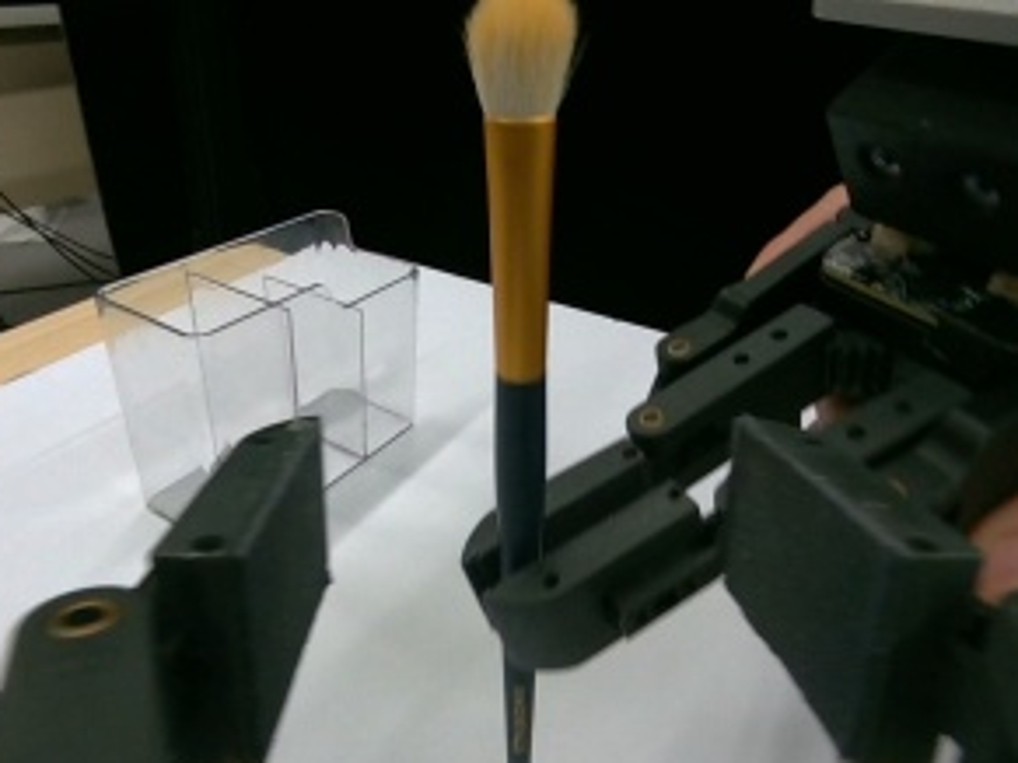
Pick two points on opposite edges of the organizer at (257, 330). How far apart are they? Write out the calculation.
Actual size ~ 12.7 cm
Edges: (122, 397), (414, 326)
Apparent size = sqrt((414 - 122)**2 + (397 - 326)**2) = 301 px
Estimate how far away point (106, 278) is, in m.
1.579
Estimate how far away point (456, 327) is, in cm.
48.8
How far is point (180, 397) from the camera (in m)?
0.278
